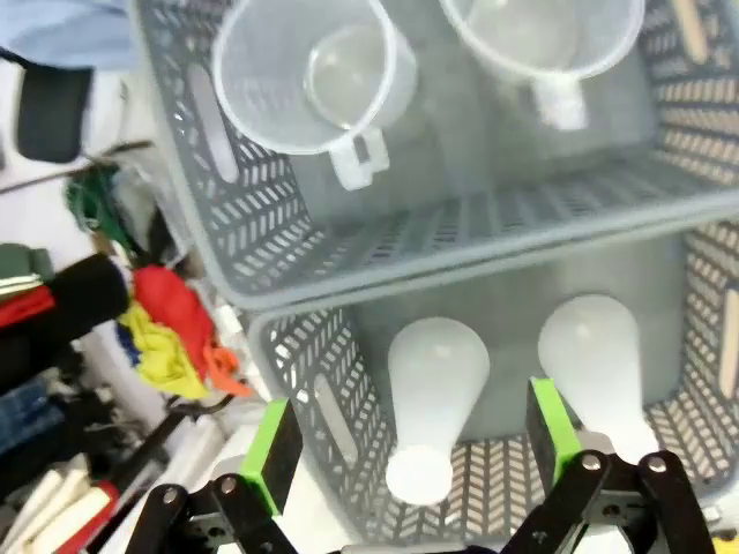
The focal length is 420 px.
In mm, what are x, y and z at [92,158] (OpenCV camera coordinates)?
(-1006, -449, 1225)

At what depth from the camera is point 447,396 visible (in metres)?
0.268

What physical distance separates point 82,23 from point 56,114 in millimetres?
313

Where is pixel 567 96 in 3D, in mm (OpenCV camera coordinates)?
(92, -89, 170)

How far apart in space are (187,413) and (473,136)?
66.96 inches

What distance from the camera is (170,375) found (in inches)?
52.32

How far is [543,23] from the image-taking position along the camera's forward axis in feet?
0.762

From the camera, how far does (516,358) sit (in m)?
0.333

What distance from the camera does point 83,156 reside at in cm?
121.4

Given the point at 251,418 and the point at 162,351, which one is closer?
the point at 162,351

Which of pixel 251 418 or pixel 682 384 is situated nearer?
pixel 682 384

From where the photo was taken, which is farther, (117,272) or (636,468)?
(117,272)

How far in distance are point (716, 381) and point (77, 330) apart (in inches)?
53.42

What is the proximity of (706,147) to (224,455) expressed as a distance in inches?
69.93

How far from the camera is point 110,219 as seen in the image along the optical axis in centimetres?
126.9

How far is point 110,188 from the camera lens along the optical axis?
4.125 feet

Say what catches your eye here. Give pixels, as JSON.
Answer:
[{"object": "beakers", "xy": [313, 75]}]

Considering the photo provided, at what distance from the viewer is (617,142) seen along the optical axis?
0.253 meters
